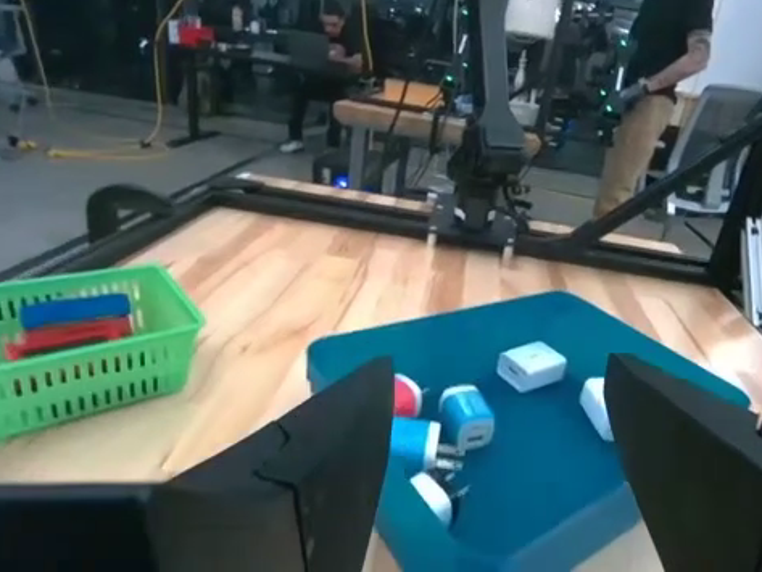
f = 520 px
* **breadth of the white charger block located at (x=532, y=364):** 4 cm.
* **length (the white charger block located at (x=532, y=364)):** 6 cm.
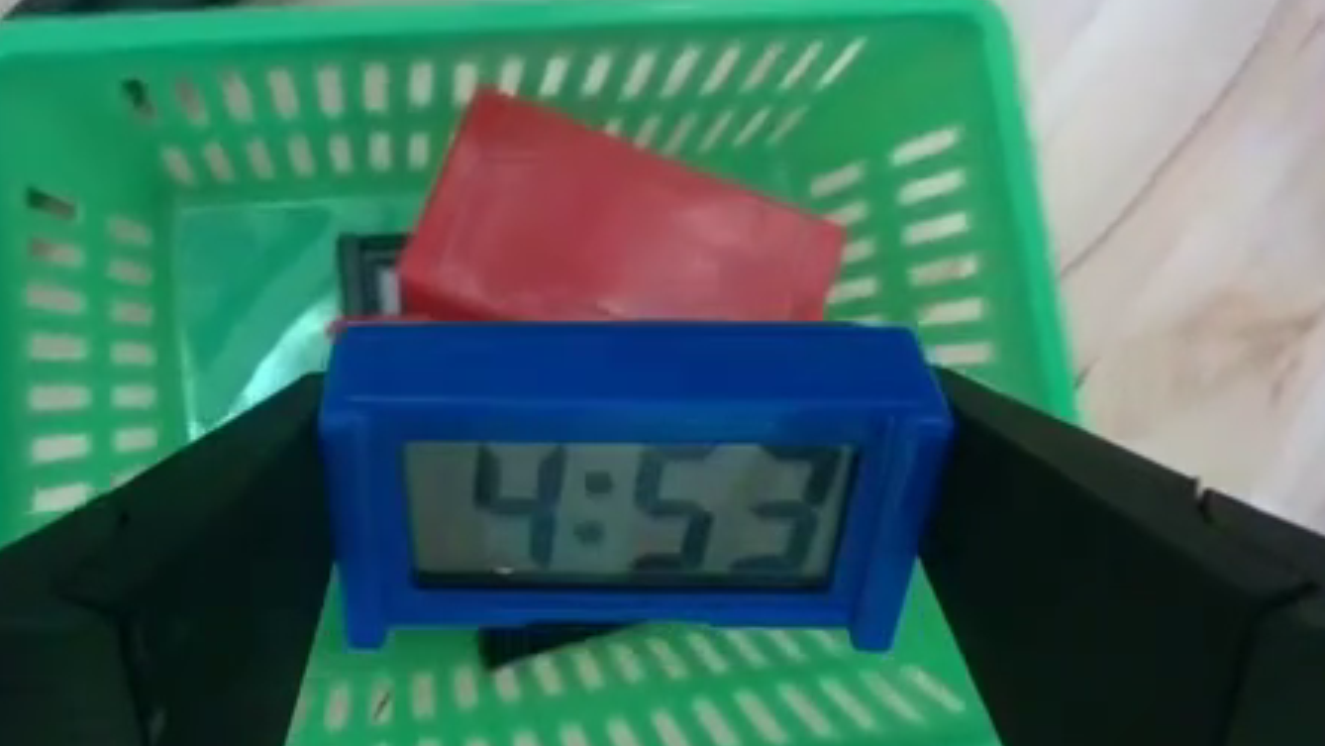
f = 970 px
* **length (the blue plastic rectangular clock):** 6 cm.
